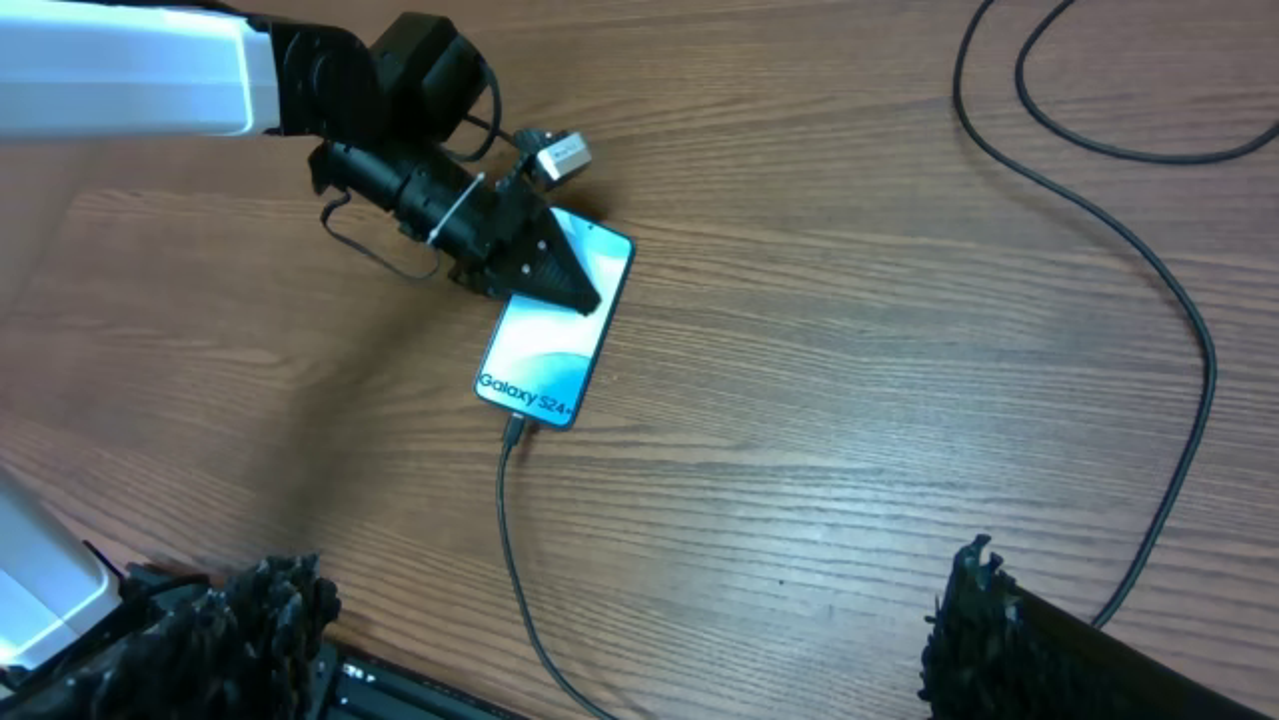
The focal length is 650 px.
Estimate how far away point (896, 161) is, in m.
0.47
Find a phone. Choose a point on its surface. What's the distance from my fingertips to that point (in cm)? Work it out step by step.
Where the fingertips would meet: pixel (632, 595), depth ~ 9.5 cm
Phone: pixel (548, 339), depth ~ 48.3 cm
Ahead = object depth - fingertip depth = 48.3 - 9.5 = 38.8 cm
Right of the fingertips ~ -6.3 cm
Down from the fingertips ~ -4.8 cm
Straight-line distance = sqrt(ahead**2 + right**2 + down**2) = sqrt(38.8**2 + (-6.3)**2 + (-4.8)**2) = 39.6 cm
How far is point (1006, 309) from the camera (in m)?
0.41
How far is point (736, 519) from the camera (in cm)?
42.1
